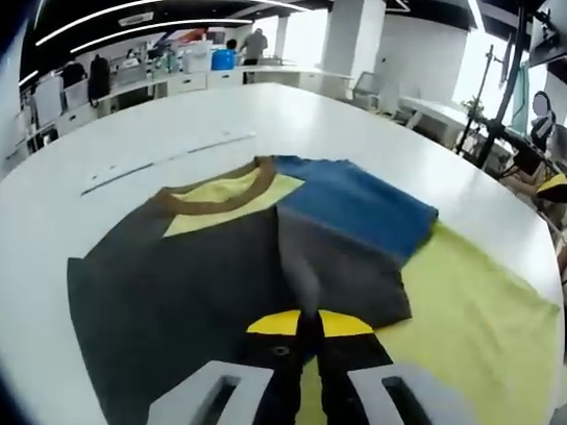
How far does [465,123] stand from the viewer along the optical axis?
4.311ft

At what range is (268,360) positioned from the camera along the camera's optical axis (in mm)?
63

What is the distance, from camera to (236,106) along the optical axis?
53.2 centimetres

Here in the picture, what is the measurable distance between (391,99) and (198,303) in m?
3.211

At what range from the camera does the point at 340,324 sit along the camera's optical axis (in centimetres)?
9.0

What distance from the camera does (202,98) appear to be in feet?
2.095

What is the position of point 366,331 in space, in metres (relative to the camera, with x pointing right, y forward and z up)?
(0.035, 0.080, -0.051)

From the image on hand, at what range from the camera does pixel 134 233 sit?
0.551 ft

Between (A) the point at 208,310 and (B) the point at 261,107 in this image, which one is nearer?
(A) the point at 208,310

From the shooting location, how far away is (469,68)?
2235mm

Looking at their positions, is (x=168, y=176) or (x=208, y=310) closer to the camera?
(x=208, y=310)

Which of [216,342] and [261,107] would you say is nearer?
[216,342]

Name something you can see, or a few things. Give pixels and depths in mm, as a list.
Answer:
- brown collar [218,198]: 211 mm
- garment [225,272]: 145 mm

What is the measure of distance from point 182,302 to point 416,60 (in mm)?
4884

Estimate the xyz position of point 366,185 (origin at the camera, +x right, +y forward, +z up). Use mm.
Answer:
(95, 241, 31)

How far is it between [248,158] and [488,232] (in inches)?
13.59

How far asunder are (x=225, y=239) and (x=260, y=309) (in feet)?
0.217

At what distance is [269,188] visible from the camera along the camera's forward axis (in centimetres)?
23.1
